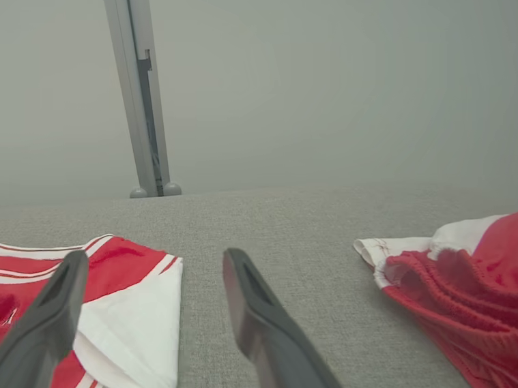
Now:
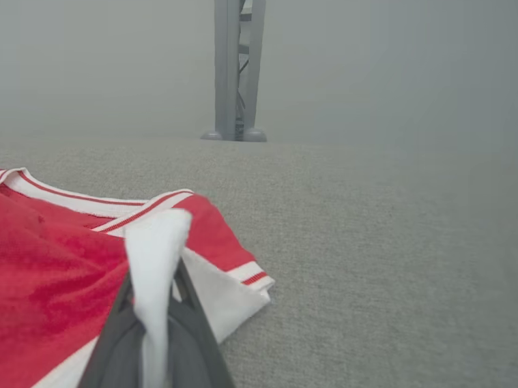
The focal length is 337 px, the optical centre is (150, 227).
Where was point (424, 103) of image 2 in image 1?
[287, 152]
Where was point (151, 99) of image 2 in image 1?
[85, 169]
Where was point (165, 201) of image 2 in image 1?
[95, 243]
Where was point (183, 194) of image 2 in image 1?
[107, 237]
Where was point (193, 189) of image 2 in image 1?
[114, 233]
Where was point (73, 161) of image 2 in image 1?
[27, 227]
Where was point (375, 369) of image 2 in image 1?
[213, 315]
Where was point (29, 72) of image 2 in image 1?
out of view
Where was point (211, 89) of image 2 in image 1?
[131, 157]
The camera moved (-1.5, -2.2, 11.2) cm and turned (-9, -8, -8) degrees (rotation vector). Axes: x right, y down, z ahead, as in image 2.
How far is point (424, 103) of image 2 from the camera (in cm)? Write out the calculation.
In image 1: (287, 152)
Lens distortion: too large to triangulate
Depth by eye ≈ 48.3 cm
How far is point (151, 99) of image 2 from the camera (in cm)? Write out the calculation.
In image 1: (85, 169)
Lens distortion: small
Corrected for the turn = (85, 169) rotated by (9, 8, 8) degrees = (144, 108)
Shift in y = 108 - 99 = 9 px, too small to triangulate
Depth by eye ≈ 59.3 cm
